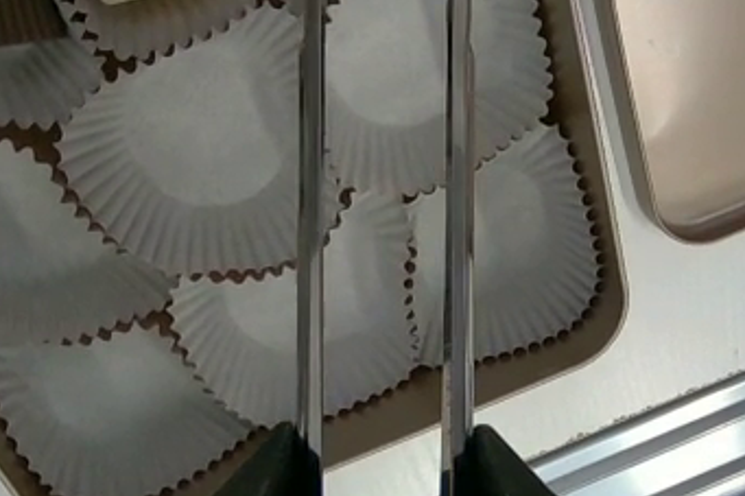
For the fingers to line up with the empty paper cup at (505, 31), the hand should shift 3.4 cm to the right.
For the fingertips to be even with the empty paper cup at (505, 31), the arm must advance 14.2 cm.
